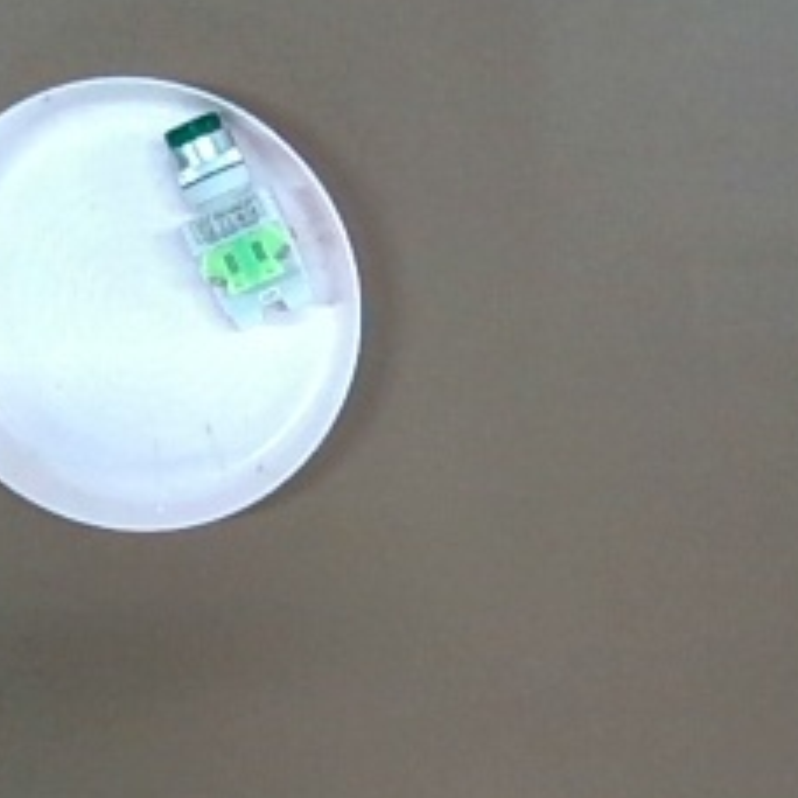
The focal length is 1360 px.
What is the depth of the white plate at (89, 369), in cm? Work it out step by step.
True span ~ 18.6 cm
Edge pixels: (133, 78), (133, 530)
Apparent span = 530 - 78 = 452 px
Depth = focal length * true span / apparent span = 1360 * 18.6 / 452 = 56.0 cm
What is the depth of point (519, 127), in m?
0.549
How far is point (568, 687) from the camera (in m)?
0.603
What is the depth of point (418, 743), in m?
0.610
